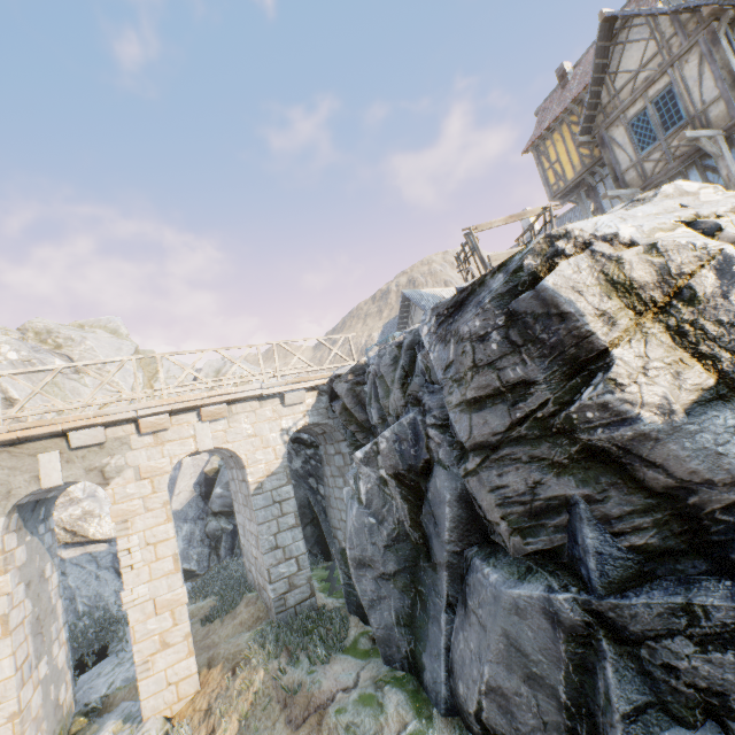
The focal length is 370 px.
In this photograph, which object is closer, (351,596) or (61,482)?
(61,482)

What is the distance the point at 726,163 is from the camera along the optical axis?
10586 mm

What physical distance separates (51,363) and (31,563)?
20.1m

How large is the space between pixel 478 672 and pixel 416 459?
10.8 feet

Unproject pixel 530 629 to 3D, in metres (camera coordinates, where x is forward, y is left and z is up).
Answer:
(4.81, -2.13, -3.44)

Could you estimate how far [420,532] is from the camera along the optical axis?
23.2 ft

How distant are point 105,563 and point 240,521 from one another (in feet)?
37.9

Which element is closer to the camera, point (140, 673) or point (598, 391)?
point (598, 391)

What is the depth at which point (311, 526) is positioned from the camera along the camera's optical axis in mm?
14023

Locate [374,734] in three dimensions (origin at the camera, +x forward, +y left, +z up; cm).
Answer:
(598, -12, -597)

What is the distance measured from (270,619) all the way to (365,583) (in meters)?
3.97

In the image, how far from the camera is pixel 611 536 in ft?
15.0

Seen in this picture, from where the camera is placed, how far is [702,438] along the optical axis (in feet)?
12.8

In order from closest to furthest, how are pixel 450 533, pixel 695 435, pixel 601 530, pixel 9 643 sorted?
pixel 695 435, pixel 601 530, pixel 450 533, pixel 9 643

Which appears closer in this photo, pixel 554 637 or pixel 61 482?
pixel 554 637

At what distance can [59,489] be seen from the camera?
1017 centimetres

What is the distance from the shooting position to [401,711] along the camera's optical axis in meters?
6.30

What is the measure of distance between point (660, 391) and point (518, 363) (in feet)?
5.32

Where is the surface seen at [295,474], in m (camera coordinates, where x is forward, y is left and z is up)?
(13.95, 2.73, -4.08)

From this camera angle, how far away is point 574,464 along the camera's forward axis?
16.0ft

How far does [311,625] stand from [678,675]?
7774mm

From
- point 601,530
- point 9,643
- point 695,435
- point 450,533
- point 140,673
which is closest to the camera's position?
point 695,435

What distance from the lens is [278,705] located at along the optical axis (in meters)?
7.02
